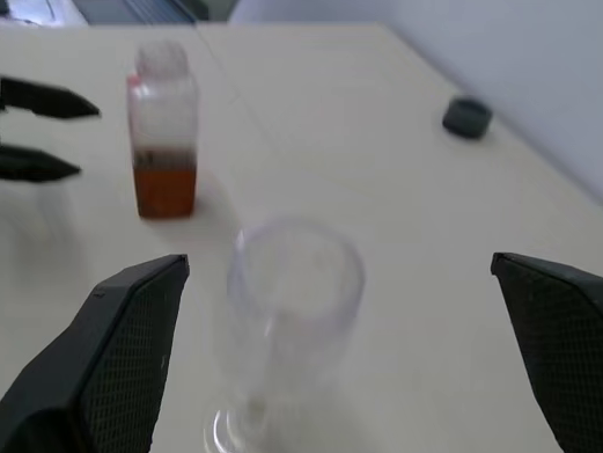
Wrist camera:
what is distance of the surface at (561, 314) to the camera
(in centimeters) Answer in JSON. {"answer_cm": 7.8}
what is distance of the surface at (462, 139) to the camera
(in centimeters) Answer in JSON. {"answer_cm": 67.2}
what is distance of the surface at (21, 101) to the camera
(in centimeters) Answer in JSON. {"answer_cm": 37.5}
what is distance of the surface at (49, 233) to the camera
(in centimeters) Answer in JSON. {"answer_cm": 40.0}
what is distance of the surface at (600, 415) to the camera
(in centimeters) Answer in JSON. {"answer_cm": 6.8}
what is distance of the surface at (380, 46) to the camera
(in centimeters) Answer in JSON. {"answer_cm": 85.1}
